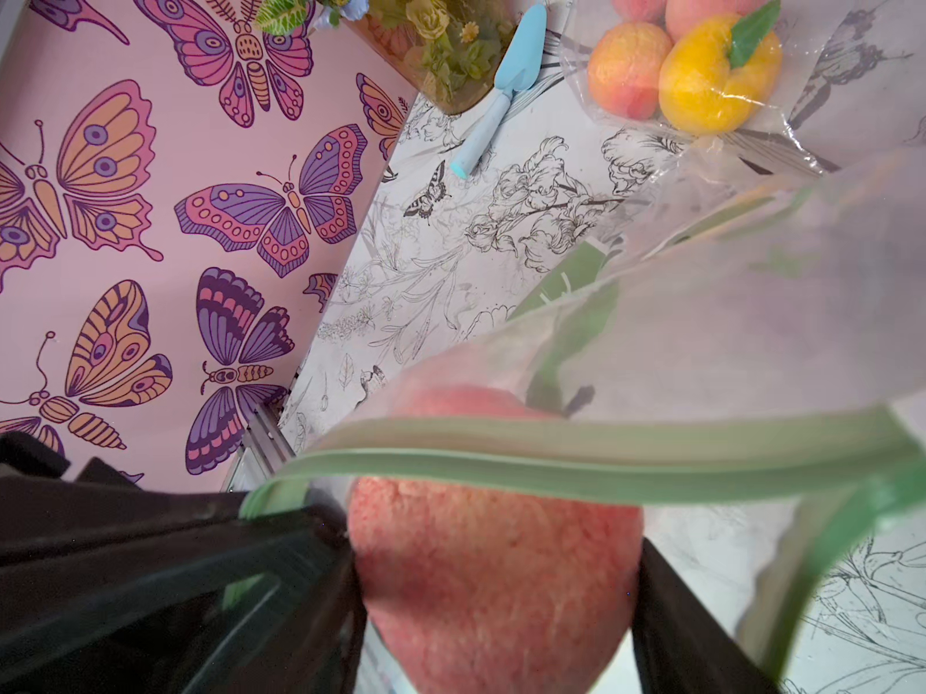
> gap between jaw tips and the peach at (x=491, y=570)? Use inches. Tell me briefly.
Approximately 1.0 in.
